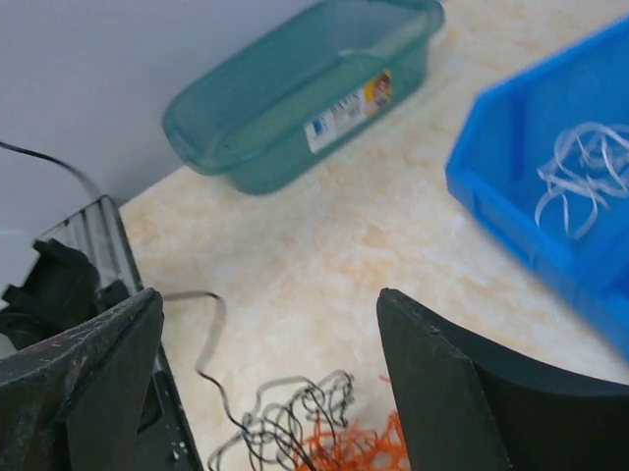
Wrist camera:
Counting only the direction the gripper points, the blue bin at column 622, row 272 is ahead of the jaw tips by 6.6 centimeters.
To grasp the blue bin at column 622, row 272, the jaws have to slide right.
